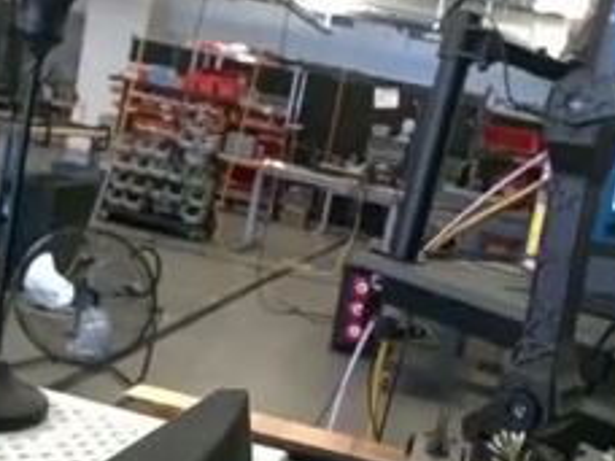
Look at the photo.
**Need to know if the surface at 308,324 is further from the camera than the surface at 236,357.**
yes

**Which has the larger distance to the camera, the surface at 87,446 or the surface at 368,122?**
the surface at 368,122

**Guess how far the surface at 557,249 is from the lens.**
about 0.73 m

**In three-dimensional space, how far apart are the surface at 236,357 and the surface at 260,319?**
about 0.40 m

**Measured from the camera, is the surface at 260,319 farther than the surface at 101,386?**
yes

